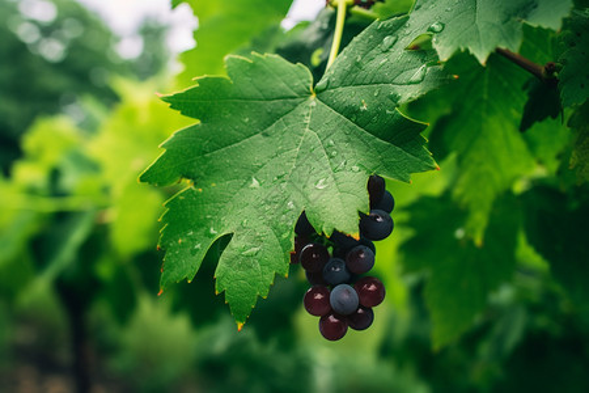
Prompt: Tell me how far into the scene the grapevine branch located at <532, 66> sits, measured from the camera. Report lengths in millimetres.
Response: 328 mm

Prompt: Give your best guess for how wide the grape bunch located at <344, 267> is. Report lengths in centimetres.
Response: 4.4 cm

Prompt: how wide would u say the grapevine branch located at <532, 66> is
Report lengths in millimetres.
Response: 5 mm

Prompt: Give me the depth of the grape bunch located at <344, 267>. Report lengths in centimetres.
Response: 31.8 cm

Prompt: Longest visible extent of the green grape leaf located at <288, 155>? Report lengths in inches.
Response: 6.0 in

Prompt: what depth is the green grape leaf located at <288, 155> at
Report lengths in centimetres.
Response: 30.8 cm

